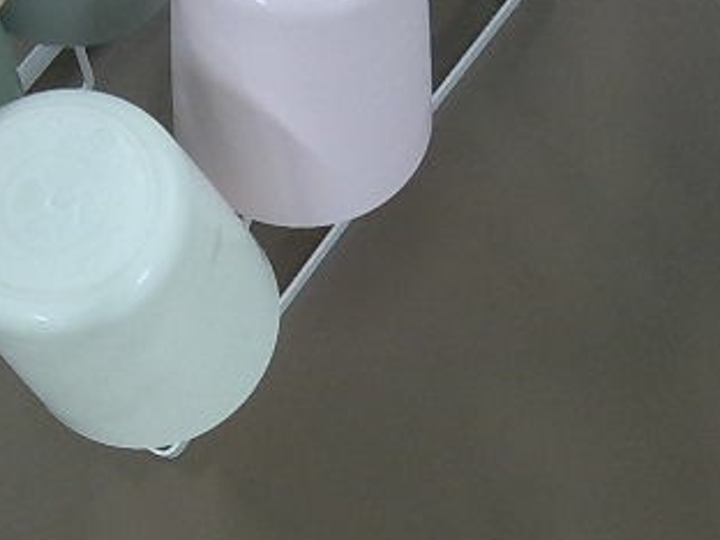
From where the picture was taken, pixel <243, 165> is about 28.0 cm away.
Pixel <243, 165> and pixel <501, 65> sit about 15.9 cm from each other.
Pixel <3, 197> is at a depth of 22.3 cm.
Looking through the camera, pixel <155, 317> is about 22.9 cm away.
